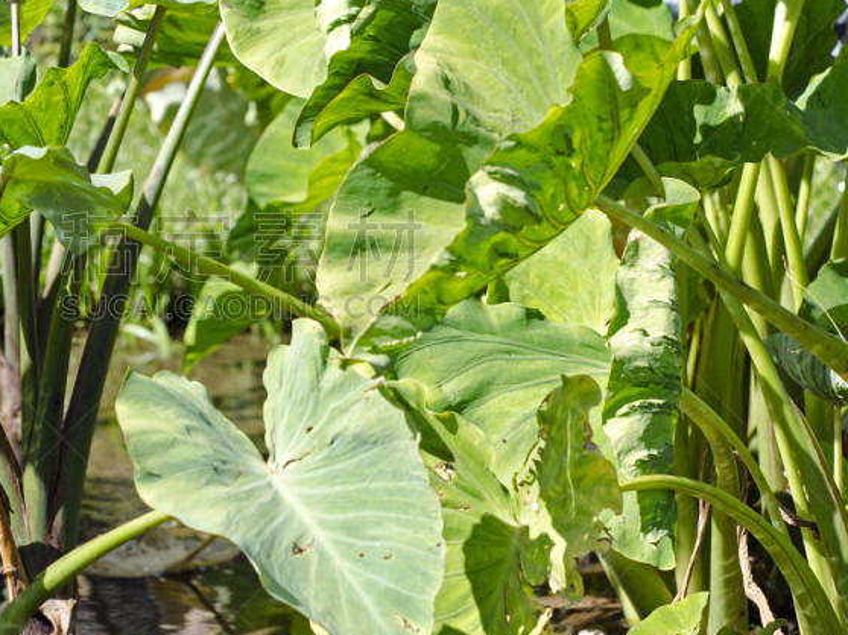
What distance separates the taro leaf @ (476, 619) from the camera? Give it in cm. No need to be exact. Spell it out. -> One hundred eighty-two centimetres
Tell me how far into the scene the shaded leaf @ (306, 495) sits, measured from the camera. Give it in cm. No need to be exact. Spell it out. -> One hundred seventy centimetres
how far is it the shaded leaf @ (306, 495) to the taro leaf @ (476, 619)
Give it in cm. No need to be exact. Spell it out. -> Twenty-seven centimetres
